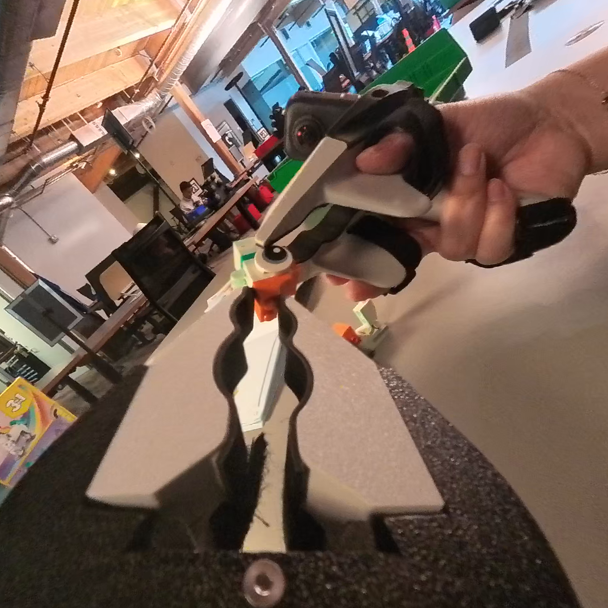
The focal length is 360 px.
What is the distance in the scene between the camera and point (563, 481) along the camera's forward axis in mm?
141

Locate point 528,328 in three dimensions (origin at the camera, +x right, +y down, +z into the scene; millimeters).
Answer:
(115, 16, 207)

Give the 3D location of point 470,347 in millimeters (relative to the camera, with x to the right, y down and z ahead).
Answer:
(93, 27, 219)

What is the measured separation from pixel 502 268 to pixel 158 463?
0.254 metres

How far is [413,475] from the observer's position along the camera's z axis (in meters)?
0.069

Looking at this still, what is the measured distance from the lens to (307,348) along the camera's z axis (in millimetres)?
102

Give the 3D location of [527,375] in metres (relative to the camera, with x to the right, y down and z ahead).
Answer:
(0.104, 0.036, 0.184)

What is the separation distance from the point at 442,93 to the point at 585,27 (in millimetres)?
173

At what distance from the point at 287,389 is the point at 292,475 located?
0.226 metres

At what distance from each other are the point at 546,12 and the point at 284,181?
87.7cm

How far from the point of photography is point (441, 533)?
0.060 m

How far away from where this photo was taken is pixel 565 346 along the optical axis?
186 millimetres

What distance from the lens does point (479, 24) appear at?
1.354 metres

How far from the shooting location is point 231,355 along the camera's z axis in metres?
0.099

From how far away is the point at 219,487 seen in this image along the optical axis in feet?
0.217

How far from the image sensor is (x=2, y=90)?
295.1cm
